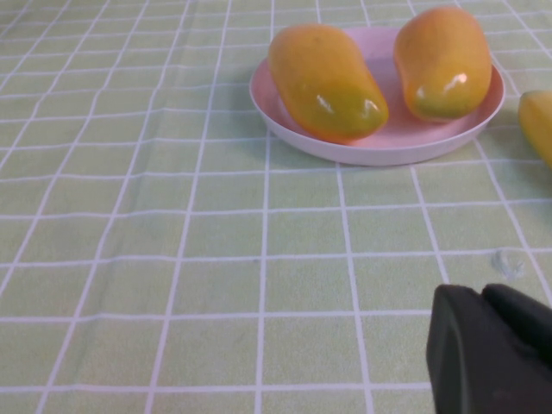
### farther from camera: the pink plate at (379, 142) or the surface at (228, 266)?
the pink plate at (379, 142)

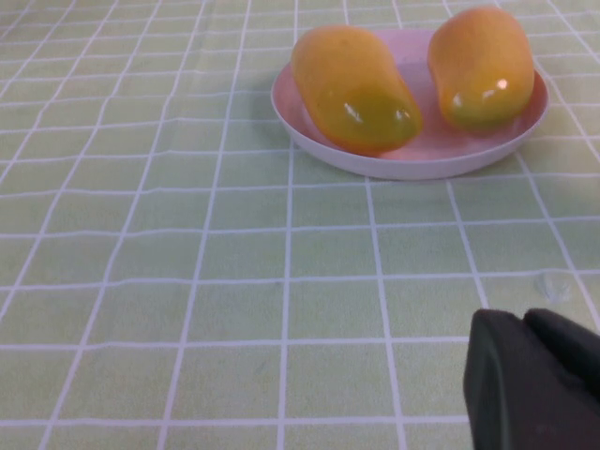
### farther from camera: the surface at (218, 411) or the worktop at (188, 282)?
the worktop at (188, 282)

